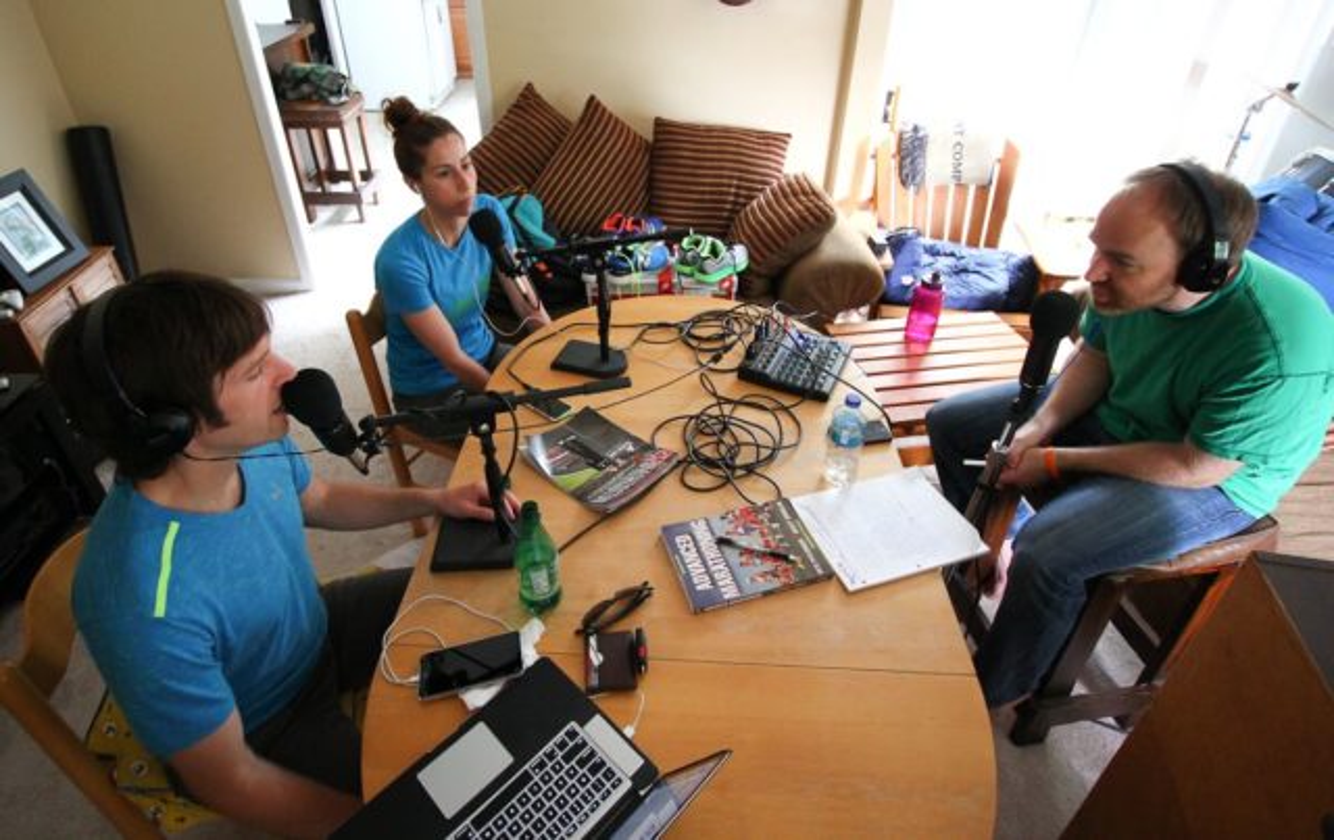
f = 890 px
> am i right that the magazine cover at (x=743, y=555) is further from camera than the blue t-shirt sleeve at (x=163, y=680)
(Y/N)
Y.
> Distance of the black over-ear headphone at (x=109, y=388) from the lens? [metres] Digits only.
0.94
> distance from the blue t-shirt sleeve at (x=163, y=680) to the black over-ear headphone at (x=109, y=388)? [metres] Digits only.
0.33
